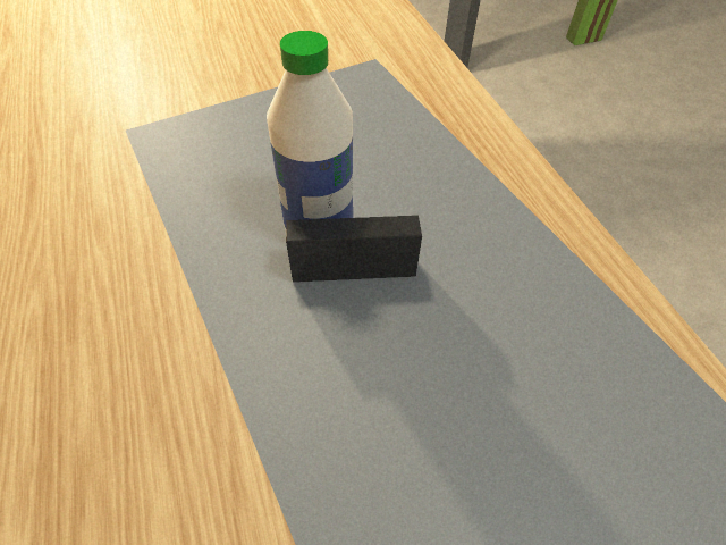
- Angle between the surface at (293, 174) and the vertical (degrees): 0°
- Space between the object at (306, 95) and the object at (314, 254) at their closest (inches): 0.2 inches
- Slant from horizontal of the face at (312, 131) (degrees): 63°
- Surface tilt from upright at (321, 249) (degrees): 0°
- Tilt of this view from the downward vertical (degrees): 37°
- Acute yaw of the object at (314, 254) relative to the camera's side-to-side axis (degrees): 4°
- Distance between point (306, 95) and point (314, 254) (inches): 4.7 inches
